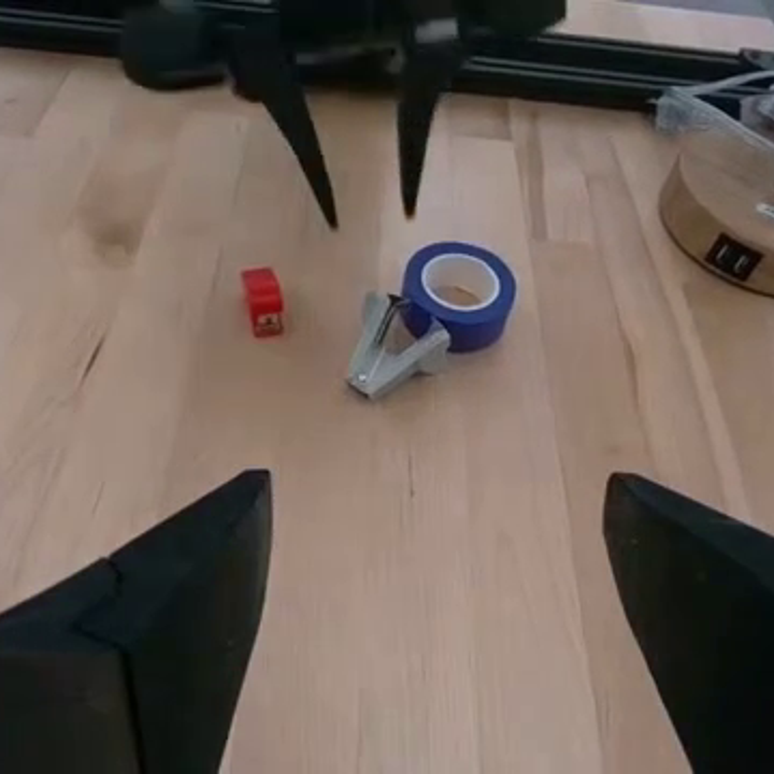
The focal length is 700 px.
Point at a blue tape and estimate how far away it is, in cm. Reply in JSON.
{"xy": [476, 323], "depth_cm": 36.2}
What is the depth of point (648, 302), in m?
0.42
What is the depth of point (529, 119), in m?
0.53
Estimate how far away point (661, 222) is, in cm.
46.4
